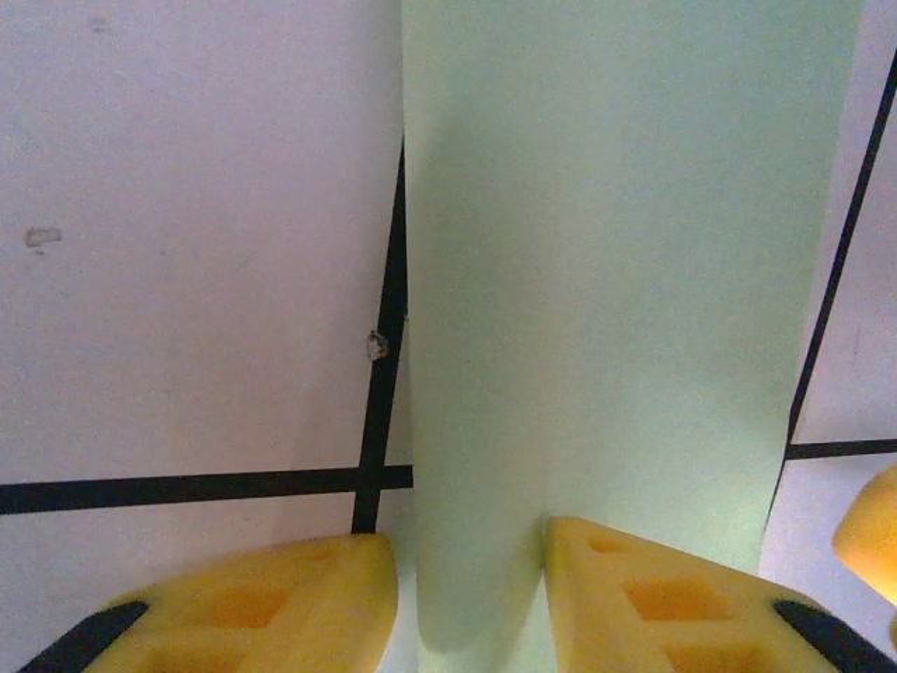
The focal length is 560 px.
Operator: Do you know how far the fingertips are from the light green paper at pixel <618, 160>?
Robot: I estimate 6.6 centimeters.
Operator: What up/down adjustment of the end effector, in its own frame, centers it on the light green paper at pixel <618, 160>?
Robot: Go 6.0 centimeters up.
